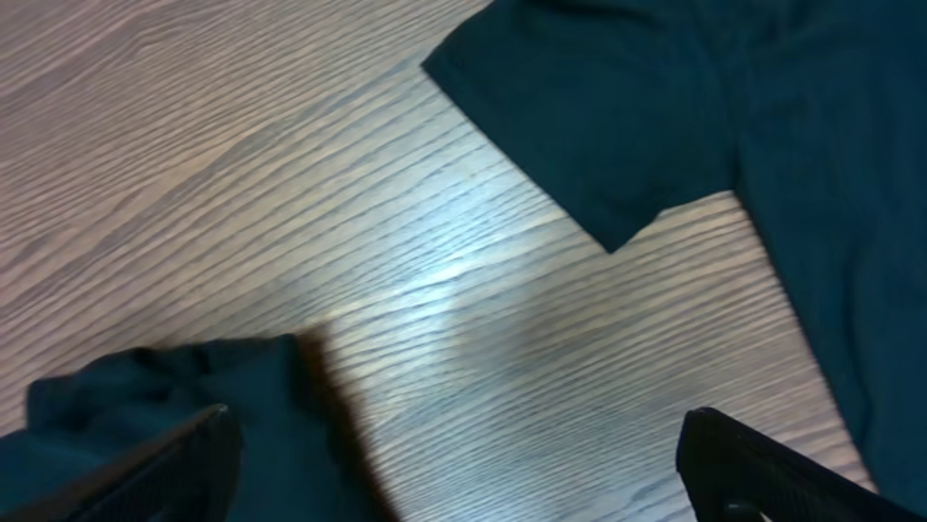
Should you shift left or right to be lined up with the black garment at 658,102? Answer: Right
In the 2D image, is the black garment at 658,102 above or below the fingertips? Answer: Above
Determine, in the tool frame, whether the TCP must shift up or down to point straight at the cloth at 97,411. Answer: Down
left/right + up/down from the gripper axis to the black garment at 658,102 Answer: Right: 111 mm / up: 42 mm
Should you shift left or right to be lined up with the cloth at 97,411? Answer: Left
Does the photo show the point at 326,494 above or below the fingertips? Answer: Below
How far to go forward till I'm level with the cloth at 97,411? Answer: About 128 mm
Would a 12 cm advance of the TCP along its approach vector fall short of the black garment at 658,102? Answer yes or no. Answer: Yes
